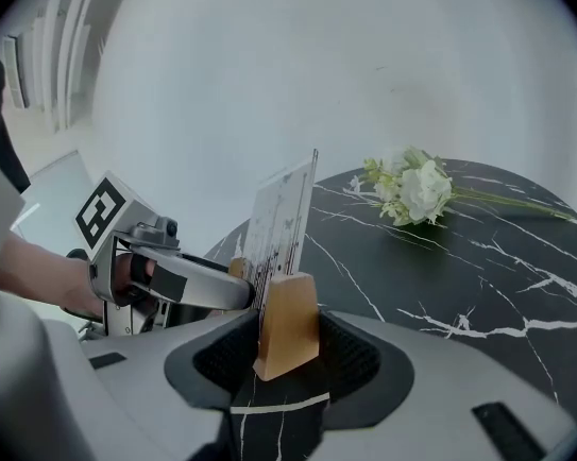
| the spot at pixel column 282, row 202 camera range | 5 inches |
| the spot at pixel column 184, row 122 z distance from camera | 25 inches |
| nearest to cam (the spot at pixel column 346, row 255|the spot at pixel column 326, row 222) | The spot at pixel column 346, row 255 |
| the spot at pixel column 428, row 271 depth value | 5 inches |
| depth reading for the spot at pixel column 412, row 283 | 5 inches |
